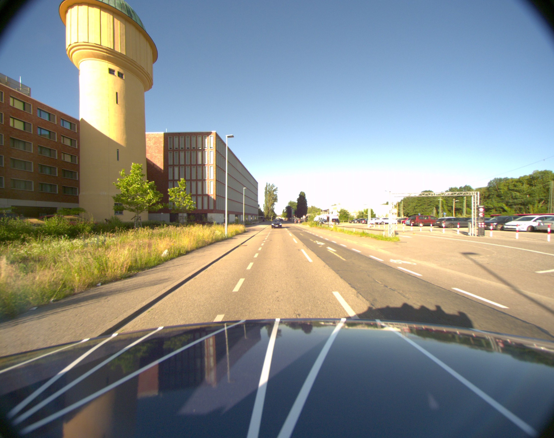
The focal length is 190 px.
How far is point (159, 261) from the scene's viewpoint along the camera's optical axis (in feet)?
24.1

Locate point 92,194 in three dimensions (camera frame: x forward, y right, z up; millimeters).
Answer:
(29238, -27834, 4065)

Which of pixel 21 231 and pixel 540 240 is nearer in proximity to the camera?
pixel 21 231

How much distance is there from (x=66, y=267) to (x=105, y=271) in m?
1.19

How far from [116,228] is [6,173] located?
3034 cm

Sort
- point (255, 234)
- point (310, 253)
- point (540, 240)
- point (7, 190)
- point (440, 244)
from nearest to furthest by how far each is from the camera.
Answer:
point (310, 253), point (440, 244), point (540, 240), point (255, 234), point (7, 190)

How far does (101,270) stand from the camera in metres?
5.13

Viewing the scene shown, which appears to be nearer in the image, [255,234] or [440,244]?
[440,244]

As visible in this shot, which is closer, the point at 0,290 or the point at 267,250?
the point at 0,290

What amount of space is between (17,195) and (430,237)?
5334 centimetres

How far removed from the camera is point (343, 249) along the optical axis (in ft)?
37.0

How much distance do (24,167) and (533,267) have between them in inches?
2446

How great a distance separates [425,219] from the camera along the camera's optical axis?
3146cm

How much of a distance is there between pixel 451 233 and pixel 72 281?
26.9 meters

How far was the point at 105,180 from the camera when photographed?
29616 millimetres

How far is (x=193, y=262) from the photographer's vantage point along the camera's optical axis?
25.4 ft

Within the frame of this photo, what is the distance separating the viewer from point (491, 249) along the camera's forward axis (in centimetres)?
1039

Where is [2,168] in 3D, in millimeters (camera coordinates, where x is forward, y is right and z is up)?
(27441, -38813, 7436)

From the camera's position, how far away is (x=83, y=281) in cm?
444

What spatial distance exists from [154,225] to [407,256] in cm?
2275

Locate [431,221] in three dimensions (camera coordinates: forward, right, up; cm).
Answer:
(3137, 2474, -3)

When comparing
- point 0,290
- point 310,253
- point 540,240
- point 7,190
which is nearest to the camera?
point 0,290

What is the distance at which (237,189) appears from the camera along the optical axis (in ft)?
205
